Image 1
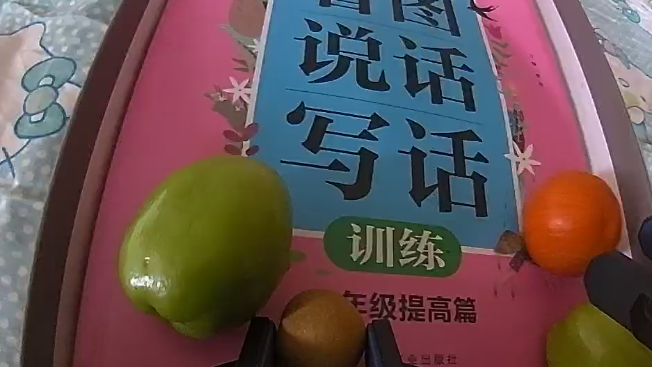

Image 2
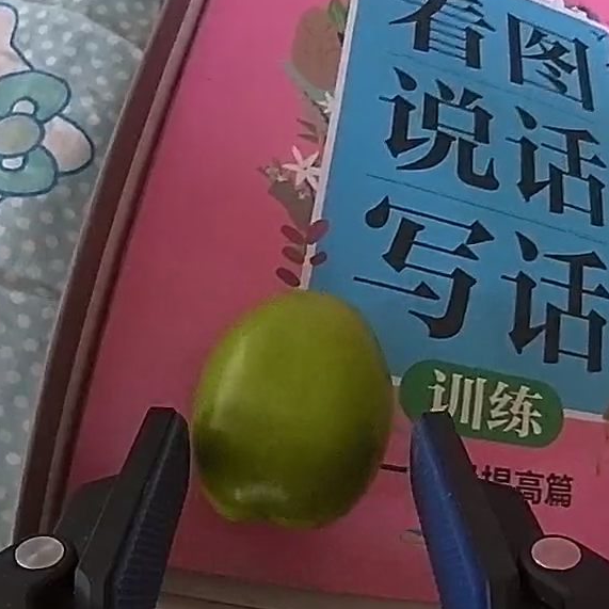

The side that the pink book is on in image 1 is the left.
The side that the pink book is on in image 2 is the right.
